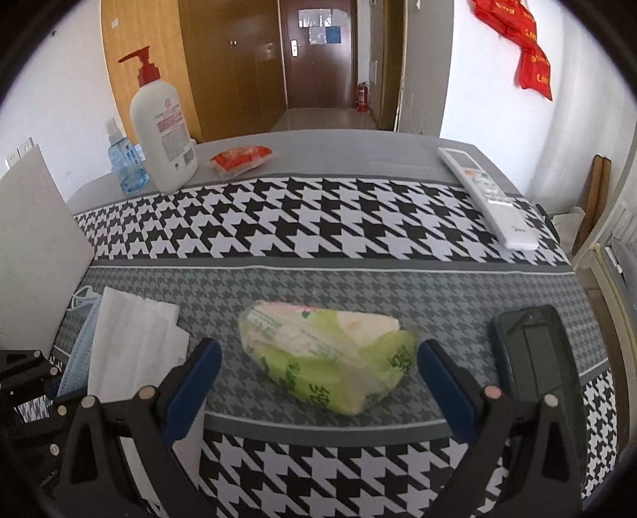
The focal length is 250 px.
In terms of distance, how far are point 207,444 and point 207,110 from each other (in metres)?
1.545

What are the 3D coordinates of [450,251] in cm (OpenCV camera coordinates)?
(10.4, -1.5, 17.4)

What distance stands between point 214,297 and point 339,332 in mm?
96

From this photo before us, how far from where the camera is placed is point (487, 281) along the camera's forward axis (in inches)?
6.08

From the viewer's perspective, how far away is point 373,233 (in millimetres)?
189

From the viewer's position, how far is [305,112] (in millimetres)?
2848

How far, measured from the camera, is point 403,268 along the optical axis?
0.544ft

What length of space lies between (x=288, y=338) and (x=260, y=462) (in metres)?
0.069

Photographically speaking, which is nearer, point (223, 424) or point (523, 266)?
point (223, 424)

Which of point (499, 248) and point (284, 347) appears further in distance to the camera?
point (499, 248)

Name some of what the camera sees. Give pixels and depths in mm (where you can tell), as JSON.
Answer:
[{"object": "red snack pack", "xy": [241, 157], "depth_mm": 244}, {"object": "white remote", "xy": [490, 199], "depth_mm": 190}, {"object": "green tissue pack", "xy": [331, 359], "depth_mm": 98}, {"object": "pump bottle", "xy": [163, 132], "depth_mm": 200}, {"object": "black phone", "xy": [538, 359]}, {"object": "blue mask", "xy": [78, 351]}]

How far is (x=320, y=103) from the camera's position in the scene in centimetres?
293.6

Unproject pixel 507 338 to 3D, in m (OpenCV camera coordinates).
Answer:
(0.116, 0.041, 0.113)

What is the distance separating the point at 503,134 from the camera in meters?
0.838

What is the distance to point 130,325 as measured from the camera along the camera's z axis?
0.334ft

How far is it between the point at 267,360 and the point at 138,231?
221mm

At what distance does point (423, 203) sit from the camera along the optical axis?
214 millimetres

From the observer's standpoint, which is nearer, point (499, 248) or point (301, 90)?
point (499, 248)
